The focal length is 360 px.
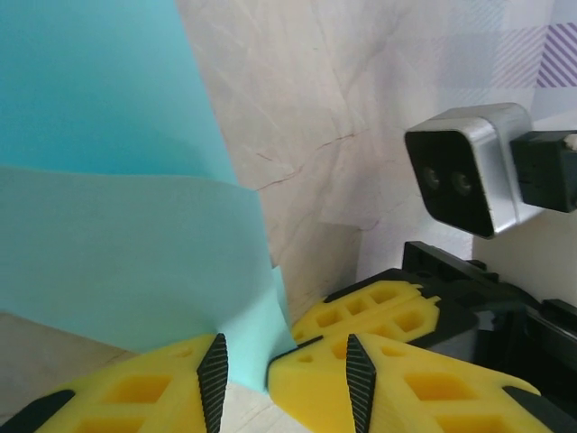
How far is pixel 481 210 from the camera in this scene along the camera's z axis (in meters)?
0.12

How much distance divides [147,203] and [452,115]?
0.11m

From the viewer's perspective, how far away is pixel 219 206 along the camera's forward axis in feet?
0.32

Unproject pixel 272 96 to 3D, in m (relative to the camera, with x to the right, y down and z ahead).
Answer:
(-0.003, -0.036, 0.107)

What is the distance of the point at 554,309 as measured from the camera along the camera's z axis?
4.67 inches

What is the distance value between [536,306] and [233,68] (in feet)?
0.42

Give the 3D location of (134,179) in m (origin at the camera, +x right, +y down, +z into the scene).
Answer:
(-0.033, -0.008, 0.079)

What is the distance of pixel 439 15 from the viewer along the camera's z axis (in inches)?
7.49

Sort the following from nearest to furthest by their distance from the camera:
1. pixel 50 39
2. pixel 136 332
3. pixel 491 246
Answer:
pixel 50 39 < pixel 136 332 < pixel 491 246

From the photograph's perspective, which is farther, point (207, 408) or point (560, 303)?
point (560, 303)

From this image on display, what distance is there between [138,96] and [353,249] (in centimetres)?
11.9

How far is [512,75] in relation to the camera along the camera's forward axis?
1.181 feet

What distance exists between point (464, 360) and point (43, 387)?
0.12m

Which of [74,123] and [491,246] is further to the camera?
[491,246]

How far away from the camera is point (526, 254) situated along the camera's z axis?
129mm

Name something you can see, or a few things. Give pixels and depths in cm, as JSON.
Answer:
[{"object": "sheet", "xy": [116, 244], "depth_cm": 7.9}]

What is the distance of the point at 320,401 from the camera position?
0.371 feet

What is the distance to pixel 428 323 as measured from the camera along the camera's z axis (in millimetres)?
118
